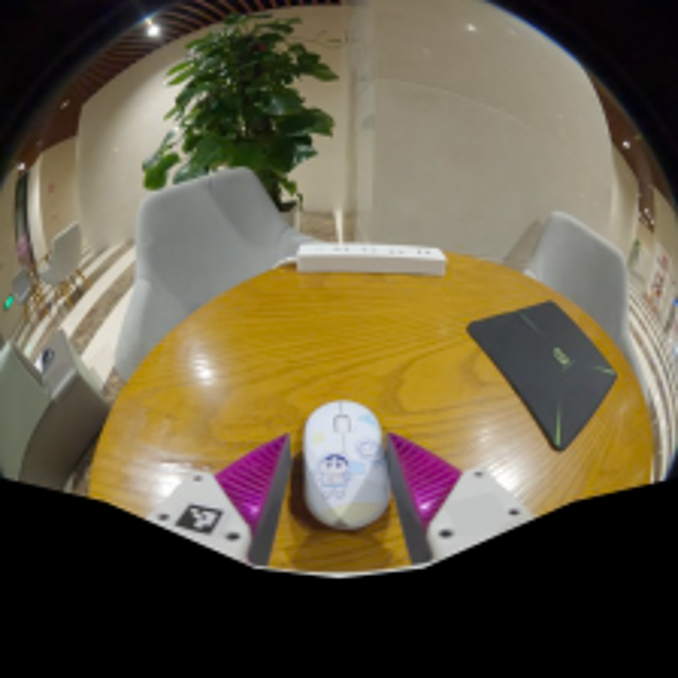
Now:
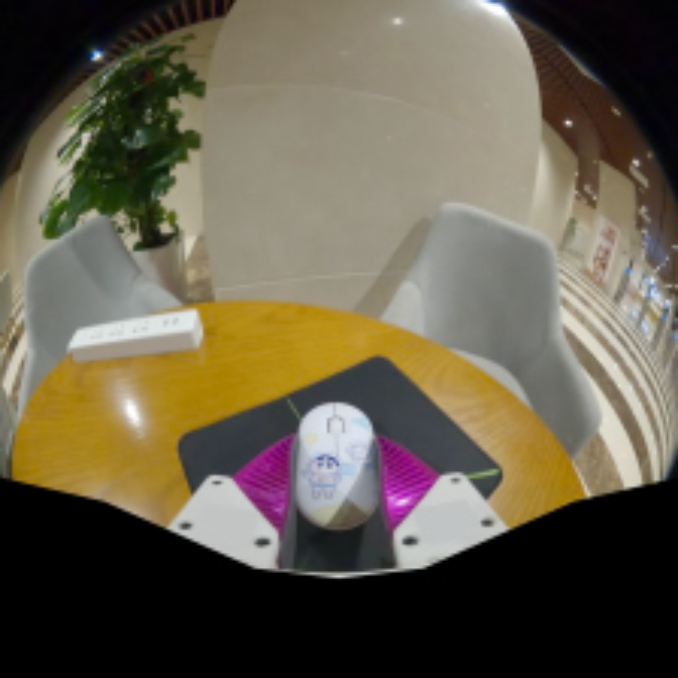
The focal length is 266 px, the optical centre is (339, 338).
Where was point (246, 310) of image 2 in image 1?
[462, 259]
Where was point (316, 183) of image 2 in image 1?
[465, 178]
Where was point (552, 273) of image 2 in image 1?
[624, 282]
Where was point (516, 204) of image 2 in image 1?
[598, 220]
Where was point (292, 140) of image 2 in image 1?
[449, 140]
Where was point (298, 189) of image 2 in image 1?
[452, 180]
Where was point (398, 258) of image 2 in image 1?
[516, 251]
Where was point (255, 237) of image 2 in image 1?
[415, 212]
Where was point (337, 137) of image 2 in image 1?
[481, 144]
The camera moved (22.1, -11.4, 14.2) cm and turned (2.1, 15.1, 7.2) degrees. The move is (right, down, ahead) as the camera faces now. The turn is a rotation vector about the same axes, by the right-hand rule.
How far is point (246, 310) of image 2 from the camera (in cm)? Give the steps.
Same point in image 1: (462, 259)
Lens distortion: too large to triangulate
Estimated depth ≈ 36.0 cm
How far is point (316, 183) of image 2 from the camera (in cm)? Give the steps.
Same point in image 1: (465, 178)
Lens distortion: too large to triangulate
Estimated depth ≈ 64.2 cm
